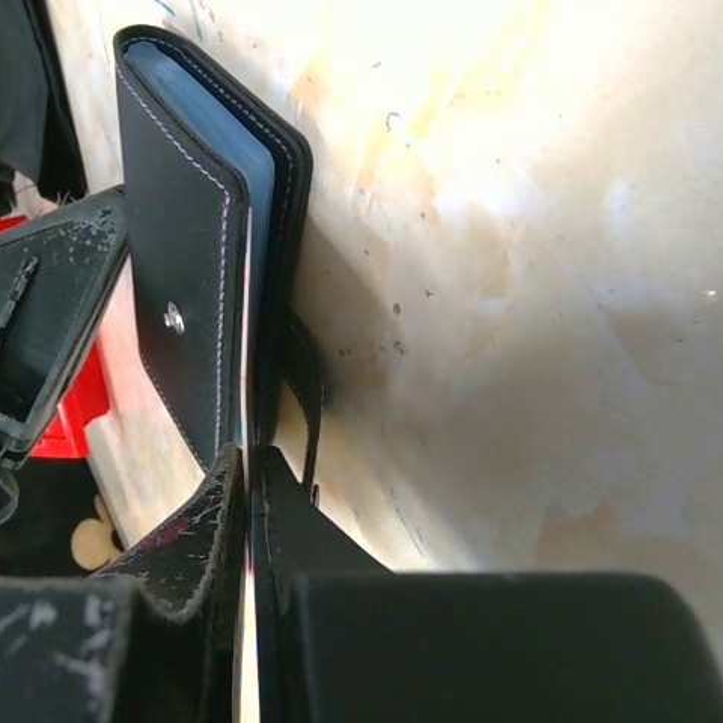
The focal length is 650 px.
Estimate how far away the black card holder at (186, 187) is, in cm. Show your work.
Actual size: about 8.6 cm
Edges: (209, 57), (236, 431)
Size in pixels = sqrt((236 - 209)^2 + (431 - 57)^2) = 375 px
Distance = focal length * actual size / size in pixels = 650 * 8.6 / 375 = 14.9 cm
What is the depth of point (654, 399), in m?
0.079
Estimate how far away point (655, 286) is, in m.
0.074
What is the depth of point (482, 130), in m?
0.090
